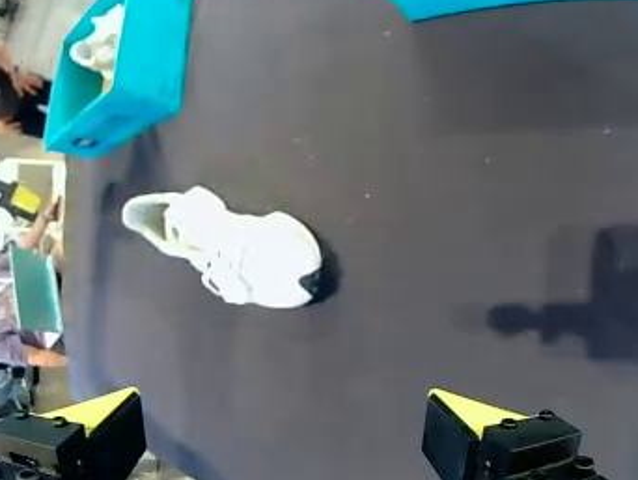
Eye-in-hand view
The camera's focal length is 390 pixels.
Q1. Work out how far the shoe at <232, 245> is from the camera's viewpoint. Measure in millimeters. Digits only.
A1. 412

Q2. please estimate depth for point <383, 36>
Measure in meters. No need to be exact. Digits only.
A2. 0.41

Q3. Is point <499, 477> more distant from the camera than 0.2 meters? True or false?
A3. false

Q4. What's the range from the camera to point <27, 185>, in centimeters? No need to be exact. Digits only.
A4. 189

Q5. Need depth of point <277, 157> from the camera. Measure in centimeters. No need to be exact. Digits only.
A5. 49

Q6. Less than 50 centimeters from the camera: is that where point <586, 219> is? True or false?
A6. true

